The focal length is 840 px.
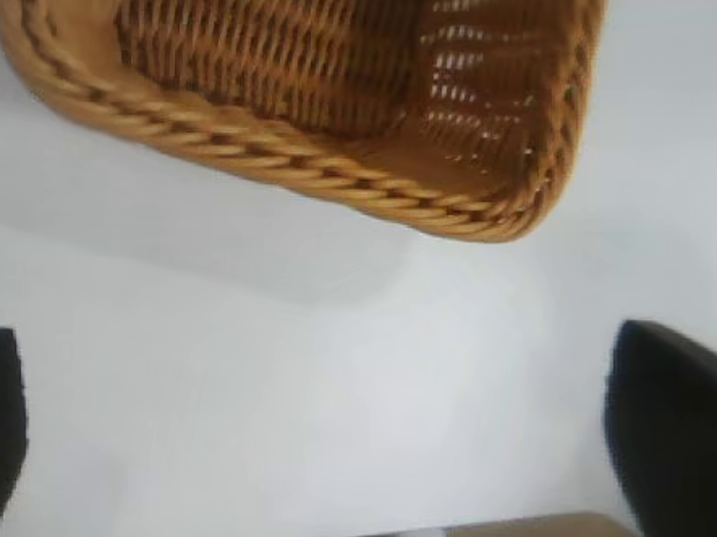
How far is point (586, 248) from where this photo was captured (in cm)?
35.6

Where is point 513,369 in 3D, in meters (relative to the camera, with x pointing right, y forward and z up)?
(0.064, 0.355, -0.042)

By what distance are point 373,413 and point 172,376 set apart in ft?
0.273

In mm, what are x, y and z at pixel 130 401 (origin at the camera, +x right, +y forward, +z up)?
(-75, 278, -44)

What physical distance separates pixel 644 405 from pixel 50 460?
0.696 ft

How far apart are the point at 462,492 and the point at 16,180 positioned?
0.222m

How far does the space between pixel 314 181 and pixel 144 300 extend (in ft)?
0.296

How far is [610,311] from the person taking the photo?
37.3 centimetres

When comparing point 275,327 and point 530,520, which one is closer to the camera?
point 275,327

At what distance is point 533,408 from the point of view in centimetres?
36.7

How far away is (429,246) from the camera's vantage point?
0.316 meters

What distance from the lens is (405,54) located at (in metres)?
0.288

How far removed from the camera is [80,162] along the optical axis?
9.60 inches

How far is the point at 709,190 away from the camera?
1.251 feet

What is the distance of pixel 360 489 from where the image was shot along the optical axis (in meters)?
0.334

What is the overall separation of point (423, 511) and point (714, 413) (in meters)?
0.267

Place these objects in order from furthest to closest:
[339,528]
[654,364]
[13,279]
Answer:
[339,528] > [13,279] > [654,364]

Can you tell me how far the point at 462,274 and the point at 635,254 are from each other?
0.298ft

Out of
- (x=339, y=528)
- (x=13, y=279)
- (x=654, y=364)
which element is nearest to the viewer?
(x=654, y=364)

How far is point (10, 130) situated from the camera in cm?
23.2

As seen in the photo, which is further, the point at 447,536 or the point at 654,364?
the point at 447,536

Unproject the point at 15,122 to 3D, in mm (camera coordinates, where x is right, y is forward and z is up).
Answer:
(-97, 232, 42)

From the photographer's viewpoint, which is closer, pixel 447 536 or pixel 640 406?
pixel 640 406
